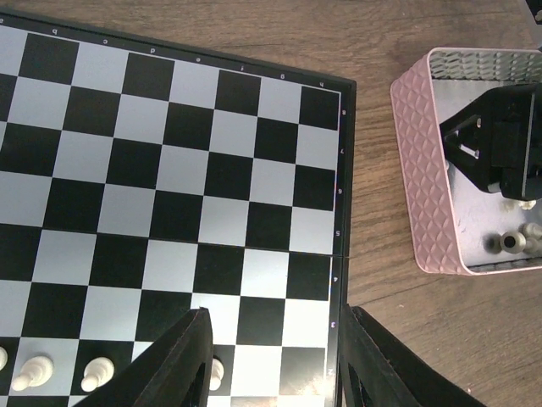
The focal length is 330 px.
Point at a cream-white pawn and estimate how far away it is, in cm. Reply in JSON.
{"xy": [36, 370], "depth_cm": 18.3}
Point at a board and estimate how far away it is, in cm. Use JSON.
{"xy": [175, 177], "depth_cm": 22.4}
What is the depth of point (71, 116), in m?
0.21
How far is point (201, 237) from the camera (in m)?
0.22
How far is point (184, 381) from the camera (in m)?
0.07
